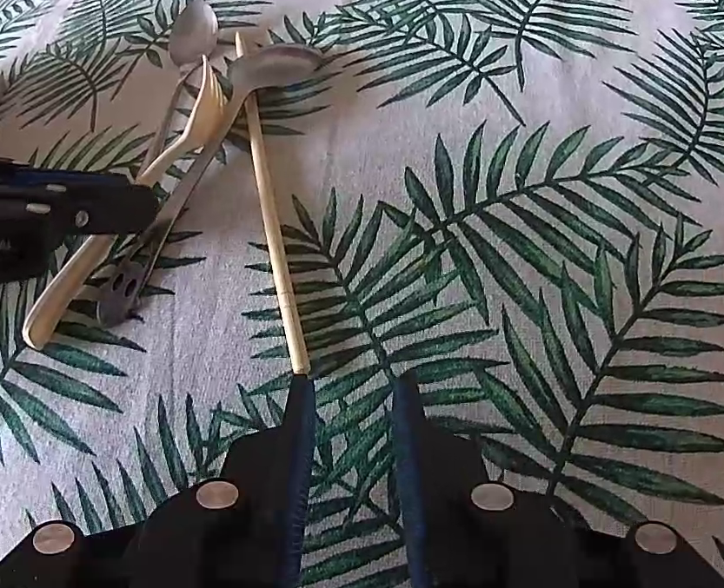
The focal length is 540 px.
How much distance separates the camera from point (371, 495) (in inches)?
5.84

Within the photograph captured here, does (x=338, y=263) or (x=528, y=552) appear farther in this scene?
(x=338, y=263)

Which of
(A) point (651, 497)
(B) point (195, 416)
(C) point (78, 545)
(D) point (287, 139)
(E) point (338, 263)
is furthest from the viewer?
(D) point (287, 139)

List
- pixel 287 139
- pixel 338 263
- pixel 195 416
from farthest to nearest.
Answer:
pixel 287 139, pixel 338 263, pixel 195 416

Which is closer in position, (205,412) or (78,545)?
(78,545)

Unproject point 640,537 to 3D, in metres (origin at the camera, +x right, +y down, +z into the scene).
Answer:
(0.043, 0.039, 0.070)

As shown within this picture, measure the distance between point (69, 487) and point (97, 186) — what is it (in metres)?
0.10

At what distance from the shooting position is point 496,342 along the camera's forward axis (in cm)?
16.6

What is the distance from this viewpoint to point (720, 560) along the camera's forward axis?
12.2 centimetres

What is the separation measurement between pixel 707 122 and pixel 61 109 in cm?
33.4

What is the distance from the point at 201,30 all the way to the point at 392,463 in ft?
0.77

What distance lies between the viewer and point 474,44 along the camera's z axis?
237mm

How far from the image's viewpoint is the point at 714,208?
0.18m

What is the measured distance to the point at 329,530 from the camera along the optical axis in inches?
5.70

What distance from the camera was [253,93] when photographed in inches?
9.05

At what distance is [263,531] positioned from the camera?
0.08 metres

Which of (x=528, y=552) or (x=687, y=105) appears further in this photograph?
(x=687, y=105)

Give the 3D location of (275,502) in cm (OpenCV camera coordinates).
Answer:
(-1.4, 3.4, 8.3)

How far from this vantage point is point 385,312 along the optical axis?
0.577 ft

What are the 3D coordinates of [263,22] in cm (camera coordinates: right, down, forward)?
(-5.4, -15.0, 26.5)

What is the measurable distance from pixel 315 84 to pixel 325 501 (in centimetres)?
17.8

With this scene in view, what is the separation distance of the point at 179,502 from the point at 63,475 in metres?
0.12

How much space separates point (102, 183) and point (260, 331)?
0.250 feet
